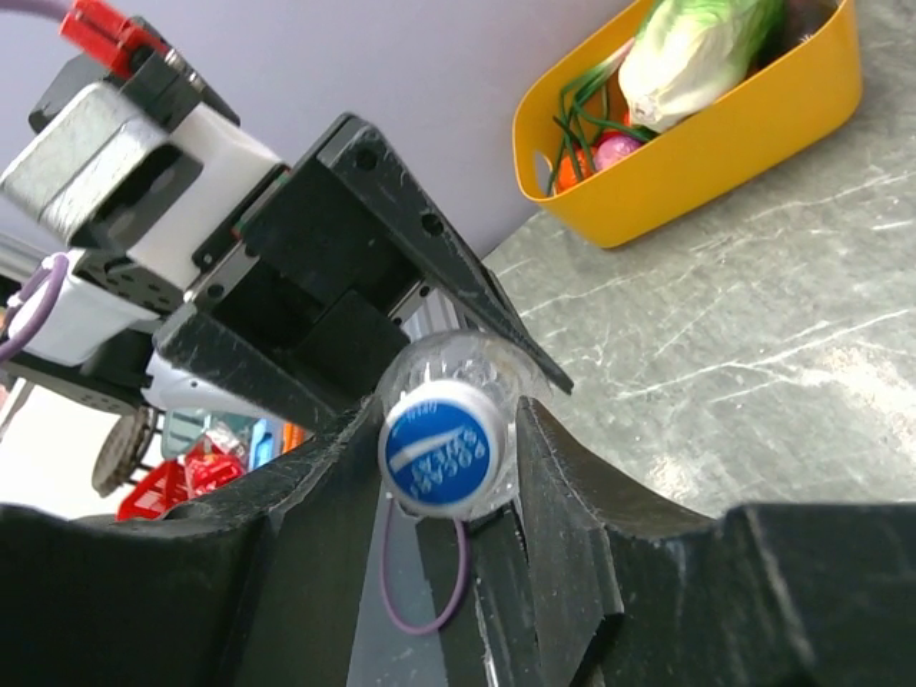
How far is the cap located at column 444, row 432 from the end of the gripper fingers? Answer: ~0.015 meters.
